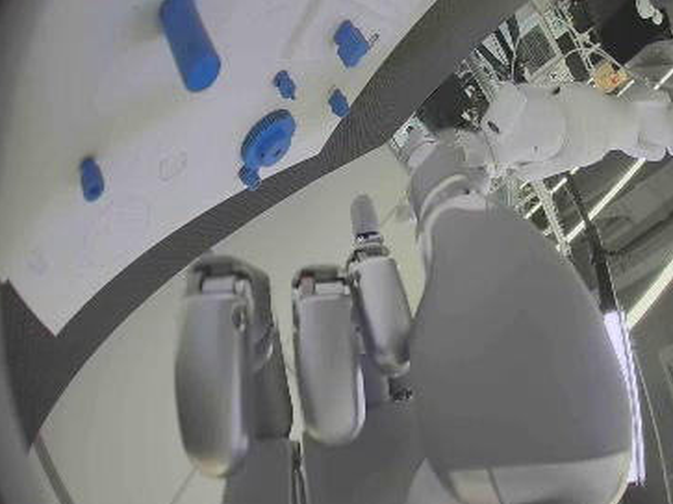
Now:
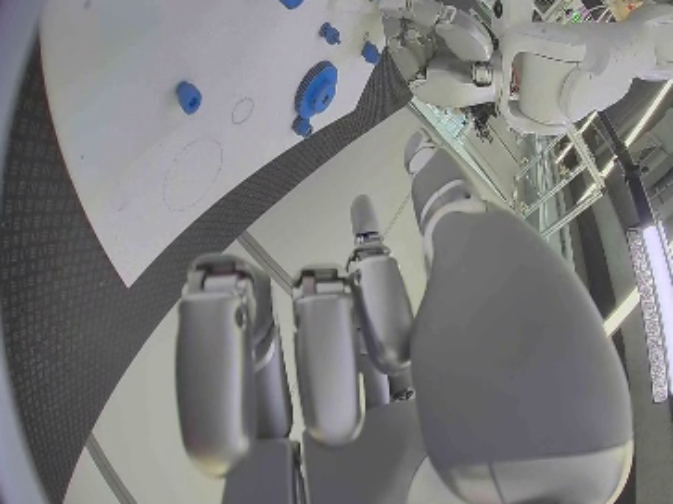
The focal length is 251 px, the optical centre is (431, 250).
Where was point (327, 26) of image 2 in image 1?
[282, 75]
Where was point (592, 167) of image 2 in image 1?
[558, 231]
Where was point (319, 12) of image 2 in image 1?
[273, 59]
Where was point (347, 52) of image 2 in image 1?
[308, 103]
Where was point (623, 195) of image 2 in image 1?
[587, 263]
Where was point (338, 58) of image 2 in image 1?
[296, 108]
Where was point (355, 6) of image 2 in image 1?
[319, 56]
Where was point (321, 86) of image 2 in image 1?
[273, 138]
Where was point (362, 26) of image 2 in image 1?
[328, 78]
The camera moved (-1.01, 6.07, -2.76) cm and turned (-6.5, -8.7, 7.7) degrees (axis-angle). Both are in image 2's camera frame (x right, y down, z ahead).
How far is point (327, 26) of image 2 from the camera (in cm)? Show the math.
In image 1: (282, 75)
Lens distortion: too large to triangulate
Depth ~ 20.0 cm
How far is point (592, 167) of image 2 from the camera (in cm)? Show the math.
In image 1: (558, 231)
Lens distortion: too large to triangulate
Depth ~ 123.1 cm
